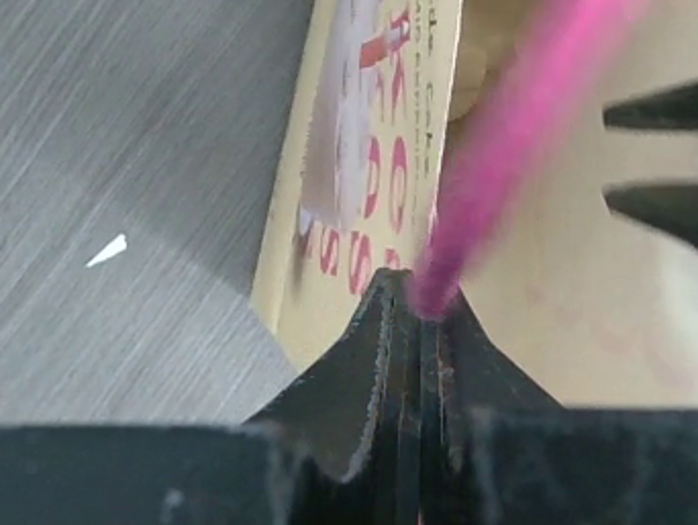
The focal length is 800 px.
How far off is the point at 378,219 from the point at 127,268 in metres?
0.258

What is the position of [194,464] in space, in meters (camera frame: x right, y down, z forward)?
(-0.006, 0.008, 0.035)

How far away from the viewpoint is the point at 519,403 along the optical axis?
84 mm

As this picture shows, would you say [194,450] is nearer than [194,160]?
Yes

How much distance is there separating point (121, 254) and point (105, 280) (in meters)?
0.015

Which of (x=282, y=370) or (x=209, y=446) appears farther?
(x=282, y=370)

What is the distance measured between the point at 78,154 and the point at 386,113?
254 mm

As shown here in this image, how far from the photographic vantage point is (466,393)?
8.7cm

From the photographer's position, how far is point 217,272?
399mm

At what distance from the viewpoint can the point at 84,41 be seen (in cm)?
36.6

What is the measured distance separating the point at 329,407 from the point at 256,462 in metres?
0.050

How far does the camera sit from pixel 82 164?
377 mm

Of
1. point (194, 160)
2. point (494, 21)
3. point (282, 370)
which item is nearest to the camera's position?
point (494, 21)

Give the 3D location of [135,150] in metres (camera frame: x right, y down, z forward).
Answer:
(-0.098, -0.053, 0.380)

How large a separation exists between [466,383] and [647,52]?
23.3 centimetres

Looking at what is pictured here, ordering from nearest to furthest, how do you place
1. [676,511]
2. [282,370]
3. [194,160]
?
[676,511]
[194,160]
[282,370]

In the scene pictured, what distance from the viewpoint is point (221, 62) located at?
1.235ft

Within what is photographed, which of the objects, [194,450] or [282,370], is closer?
[194,450]

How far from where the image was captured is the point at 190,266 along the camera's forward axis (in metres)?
0.396

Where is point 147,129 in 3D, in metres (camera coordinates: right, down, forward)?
(-0.093, -0.062, 0.378)

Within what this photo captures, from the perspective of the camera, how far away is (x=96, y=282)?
1.282 ft

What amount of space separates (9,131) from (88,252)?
0.210 feet

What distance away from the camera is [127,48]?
14.52 inches
